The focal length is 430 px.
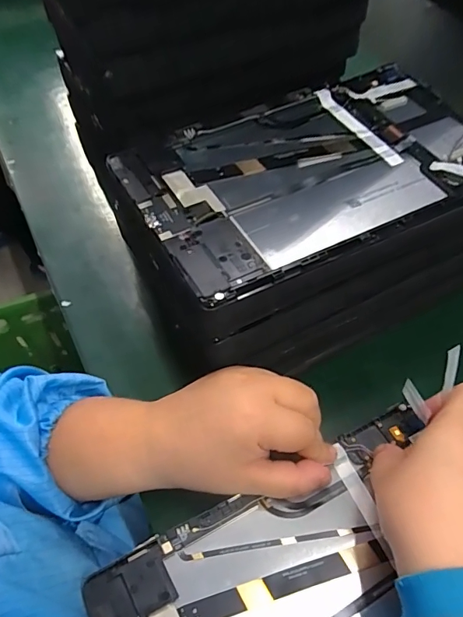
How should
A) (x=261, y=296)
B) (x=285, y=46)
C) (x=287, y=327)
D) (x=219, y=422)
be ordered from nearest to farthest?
(x=219, y=422), (x=261, y=296), (x=287, y=327), (x=285, y=46)

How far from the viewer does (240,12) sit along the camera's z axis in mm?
427

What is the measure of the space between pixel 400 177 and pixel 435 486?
209 mm

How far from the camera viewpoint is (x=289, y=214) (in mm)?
289

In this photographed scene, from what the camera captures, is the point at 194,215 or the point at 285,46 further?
the point at 285,46

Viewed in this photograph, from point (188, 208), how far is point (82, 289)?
167 millimetres

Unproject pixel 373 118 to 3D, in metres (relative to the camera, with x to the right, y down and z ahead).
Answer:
(0.103, -0.126, 0.354)

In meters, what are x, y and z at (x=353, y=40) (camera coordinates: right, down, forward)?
(0.117, -0.232, 0.480)

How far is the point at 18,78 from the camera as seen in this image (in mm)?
711

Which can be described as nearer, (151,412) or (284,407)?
(284,407)

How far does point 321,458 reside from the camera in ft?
0.791

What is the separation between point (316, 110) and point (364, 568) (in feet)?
1.052

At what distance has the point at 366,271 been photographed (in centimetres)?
29.1

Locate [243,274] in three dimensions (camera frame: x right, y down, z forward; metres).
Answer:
(0.008, -0.014, 0.251)

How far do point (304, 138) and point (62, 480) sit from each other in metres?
0.280

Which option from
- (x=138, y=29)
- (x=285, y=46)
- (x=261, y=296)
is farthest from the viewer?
(x=285, y=46)

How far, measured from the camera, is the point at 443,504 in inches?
6.45

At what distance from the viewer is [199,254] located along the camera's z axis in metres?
0.263

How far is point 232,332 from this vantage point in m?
0.261

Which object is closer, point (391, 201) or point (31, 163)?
point (391, 201)

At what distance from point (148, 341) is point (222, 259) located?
0.142 meters

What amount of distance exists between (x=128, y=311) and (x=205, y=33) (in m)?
0.232

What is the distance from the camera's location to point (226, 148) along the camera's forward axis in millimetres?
336
